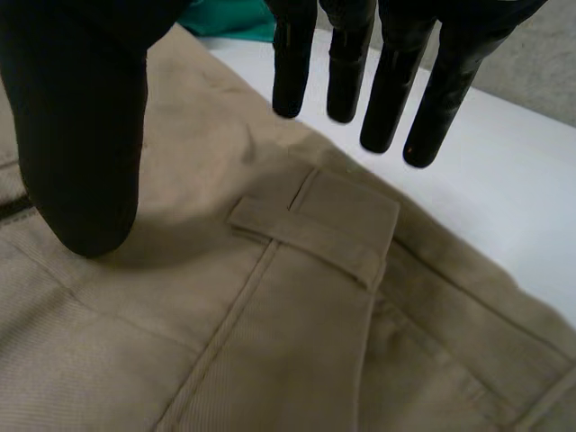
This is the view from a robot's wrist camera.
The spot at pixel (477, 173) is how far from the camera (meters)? Roughly 0.259 m
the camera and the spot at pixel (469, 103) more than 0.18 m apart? Yes
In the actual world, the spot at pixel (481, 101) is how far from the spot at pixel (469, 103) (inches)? Roughly 1.7 in
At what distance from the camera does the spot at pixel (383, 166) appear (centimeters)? Roughly 23.8 cm
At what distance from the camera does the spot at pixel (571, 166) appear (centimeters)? Roughly 31.5 cm
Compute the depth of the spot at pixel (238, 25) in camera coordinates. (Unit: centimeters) Roughly 44.8 cm
